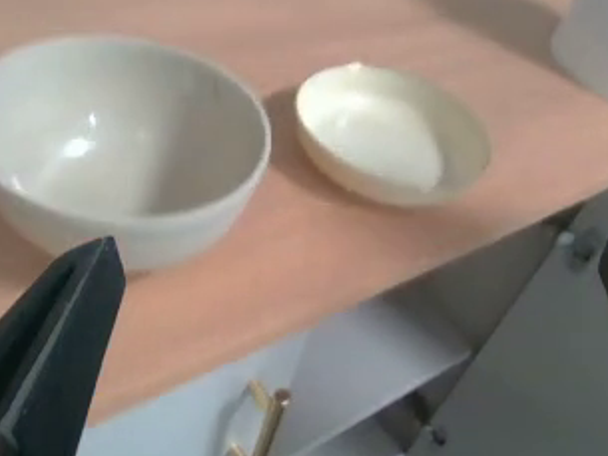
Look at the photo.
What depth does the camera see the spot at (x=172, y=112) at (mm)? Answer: 394
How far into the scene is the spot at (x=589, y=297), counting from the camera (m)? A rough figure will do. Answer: 0.71
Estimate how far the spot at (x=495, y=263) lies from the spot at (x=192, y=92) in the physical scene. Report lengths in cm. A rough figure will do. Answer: 51
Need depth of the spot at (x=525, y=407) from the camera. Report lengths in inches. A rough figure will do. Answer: 32
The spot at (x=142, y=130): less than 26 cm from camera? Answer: no
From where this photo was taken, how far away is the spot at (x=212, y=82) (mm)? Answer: 383
